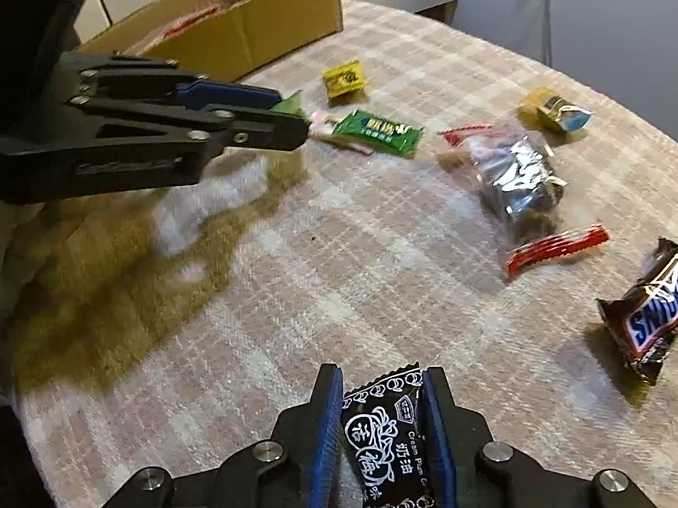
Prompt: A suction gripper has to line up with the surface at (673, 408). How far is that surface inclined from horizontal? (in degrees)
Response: 0

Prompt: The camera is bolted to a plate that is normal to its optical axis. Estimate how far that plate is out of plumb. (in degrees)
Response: 54

